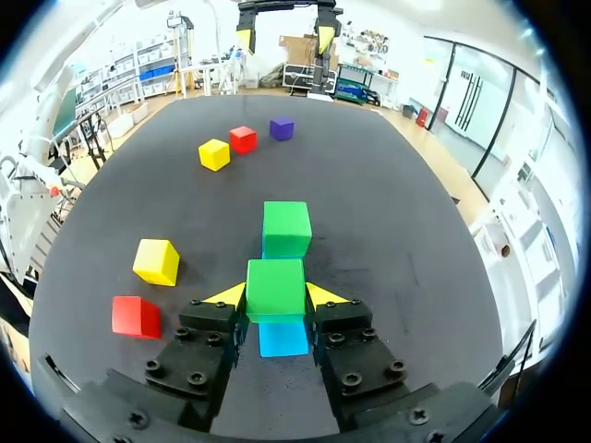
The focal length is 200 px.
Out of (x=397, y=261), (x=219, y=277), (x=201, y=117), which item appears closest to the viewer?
(x=219, y=277)

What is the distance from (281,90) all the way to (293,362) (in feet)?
12.825

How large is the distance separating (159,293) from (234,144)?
227 mm

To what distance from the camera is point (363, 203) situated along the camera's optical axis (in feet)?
0.742

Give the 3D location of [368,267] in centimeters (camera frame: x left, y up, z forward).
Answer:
(-8.2, -5.0, 17.0)

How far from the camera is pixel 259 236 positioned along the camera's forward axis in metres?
0.185

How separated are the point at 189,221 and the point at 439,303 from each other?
282mm

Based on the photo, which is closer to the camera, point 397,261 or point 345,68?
point 397,261

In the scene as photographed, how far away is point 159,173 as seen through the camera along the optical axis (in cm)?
23.7

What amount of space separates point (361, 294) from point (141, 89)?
522.9cm

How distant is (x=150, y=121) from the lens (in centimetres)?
36.8

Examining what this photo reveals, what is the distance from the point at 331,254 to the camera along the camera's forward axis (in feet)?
0.584

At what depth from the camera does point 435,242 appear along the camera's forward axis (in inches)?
7.62

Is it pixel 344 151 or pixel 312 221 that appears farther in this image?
pixel 344 151

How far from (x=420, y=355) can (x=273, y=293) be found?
0.520 feet

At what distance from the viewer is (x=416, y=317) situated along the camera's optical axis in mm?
134

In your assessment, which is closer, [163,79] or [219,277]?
[219,277]

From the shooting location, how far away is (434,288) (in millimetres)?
153

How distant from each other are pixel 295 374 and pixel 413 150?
46.1 centimetres

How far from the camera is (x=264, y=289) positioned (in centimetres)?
8.9

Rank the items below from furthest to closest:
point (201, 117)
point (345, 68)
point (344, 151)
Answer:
point (345, 68), point (201, 117), point (344, 151)

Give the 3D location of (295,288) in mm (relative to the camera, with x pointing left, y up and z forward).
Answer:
(-6, -36, 90)

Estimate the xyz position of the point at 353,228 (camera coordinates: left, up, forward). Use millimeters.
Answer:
(-75, -14, 200)
